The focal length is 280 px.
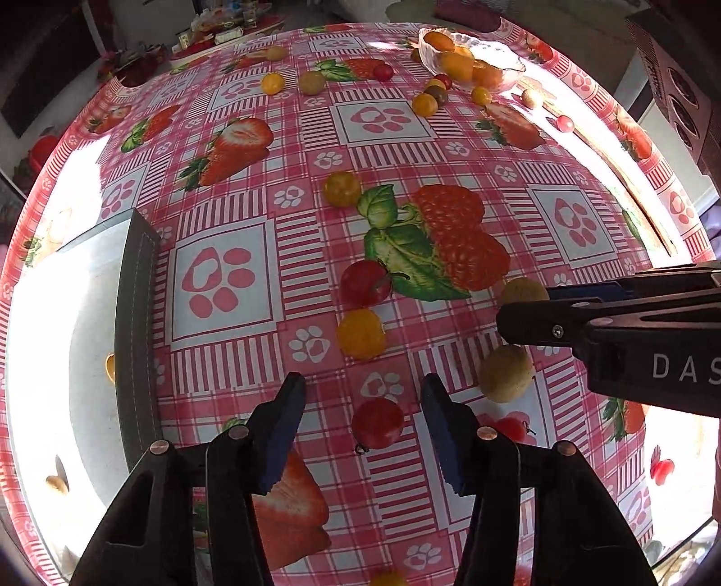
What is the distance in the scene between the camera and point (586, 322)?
0.200 feet

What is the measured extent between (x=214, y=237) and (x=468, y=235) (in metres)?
0.153

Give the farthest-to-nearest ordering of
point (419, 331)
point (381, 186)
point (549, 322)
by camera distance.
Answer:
point (381, 186) > point (419, 331) > point (549, 322)

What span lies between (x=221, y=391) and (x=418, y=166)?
0.597 feet

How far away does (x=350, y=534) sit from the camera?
10.1cm

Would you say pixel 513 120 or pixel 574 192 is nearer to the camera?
pixel 574 192

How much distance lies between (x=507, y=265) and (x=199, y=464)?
0.172 m

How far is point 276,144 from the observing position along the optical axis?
17.7 cm

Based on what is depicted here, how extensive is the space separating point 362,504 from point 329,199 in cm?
15.8

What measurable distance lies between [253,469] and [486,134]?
0.875 feet

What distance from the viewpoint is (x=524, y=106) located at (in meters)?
0.217

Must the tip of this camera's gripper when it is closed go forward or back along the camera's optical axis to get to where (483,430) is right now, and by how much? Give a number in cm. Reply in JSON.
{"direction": "back", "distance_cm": 5.6}

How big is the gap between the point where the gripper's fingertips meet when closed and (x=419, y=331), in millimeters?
36

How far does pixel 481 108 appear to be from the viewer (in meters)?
0.204

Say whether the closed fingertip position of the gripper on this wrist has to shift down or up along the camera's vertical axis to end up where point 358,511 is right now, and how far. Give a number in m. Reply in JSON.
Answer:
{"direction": "down", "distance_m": 0.061}

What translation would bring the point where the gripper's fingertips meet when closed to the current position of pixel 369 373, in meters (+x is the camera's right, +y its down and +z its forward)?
(0.003, -0.004, -0.004)

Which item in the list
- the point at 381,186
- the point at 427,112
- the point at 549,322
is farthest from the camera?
the point at 427,112

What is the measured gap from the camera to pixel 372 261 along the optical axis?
0.127 metres

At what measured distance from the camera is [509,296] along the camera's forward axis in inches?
4.69

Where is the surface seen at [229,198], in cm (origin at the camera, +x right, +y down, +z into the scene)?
(-8.9, -7.3, 15.9)

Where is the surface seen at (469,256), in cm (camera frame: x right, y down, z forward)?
(6.0, -2.9, 14.7)

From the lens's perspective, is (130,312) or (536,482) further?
(130,312)

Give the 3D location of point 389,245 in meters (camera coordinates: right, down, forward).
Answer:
(0.014, -0.034, 0.148)

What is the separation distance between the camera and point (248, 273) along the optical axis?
14.3cm

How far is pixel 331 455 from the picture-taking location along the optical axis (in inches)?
4.50

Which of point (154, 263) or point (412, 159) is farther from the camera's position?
point (412, 159)

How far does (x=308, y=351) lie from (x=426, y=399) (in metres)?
0.059
